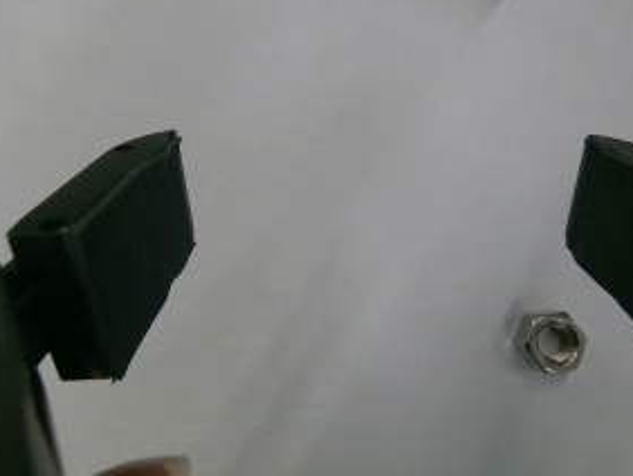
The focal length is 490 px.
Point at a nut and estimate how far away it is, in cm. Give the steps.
Position in the image: (548, 337)
Opposite edges: (531, 360), (572, 319)
Span in the image = √((572 − 531)² + (360 − 319)²) = 58 px
Actual span ≈ 2.1 cm
Distance from the camera = focal length × actual span / span in the image = 490 × 2.1 / 58 = 17.7 cm
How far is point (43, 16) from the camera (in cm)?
20.4
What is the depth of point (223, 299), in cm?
18.4
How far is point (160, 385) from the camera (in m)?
0.178
